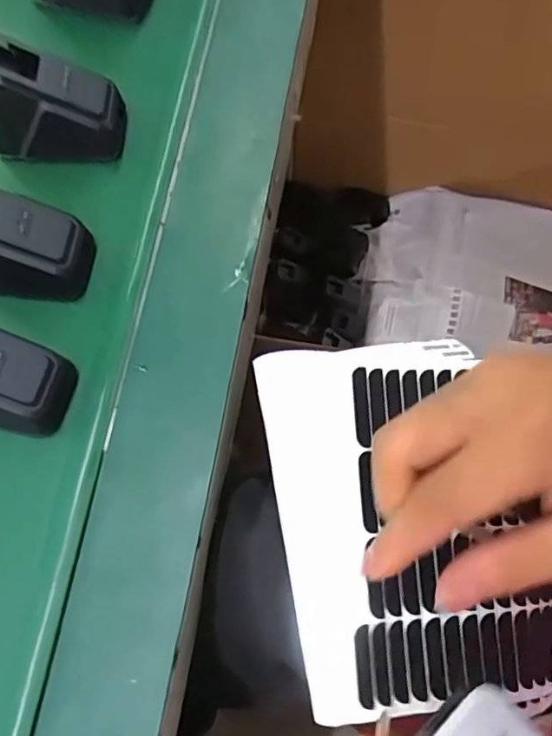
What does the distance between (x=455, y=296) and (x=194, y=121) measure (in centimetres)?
53.9

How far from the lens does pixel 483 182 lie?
87.0 centimetres

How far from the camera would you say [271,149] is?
338 mm

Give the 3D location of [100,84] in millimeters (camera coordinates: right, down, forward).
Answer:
(-92, -137, 336)

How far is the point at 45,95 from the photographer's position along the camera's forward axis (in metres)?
0.322

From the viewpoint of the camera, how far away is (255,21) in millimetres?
389

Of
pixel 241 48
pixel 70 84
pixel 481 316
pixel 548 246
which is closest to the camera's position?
pixel 70 84

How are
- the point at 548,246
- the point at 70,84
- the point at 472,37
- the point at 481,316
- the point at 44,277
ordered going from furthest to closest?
the point at 548,246 > the point at 481,316 > the point at 472,37 > the point at 70,84 > the point at 44,277

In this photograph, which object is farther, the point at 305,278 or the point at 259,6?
the point at 305,278

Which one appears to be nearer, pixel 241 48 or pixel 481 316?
pixel 241 48

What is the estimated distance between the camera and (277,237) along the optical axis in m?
0.843

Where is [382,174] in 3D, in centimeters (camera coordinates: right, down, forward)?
(16.0, -25.8, 89.4)

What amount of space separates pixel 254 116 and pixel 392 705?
0.323 meters

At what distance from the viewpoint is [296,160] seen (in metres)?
0.900

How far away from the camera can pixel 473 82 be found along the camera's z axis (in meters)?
0.744

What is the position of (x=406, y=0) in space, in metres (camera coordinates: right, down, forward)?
(0.140, -0.360, 0.689)

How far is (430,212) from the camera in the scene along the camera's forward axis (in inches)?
35.74

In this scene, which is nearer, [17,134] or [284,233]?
[17,134]

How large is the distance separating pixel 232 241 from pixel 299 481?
0.140 metres

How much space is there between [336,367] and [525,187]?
726 mm

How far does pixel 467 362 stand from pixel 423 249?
1.900 ft

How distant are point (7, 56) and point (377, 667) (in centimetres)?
35.5

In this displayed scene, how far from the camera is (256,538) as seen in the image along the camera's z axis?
0.831 feet
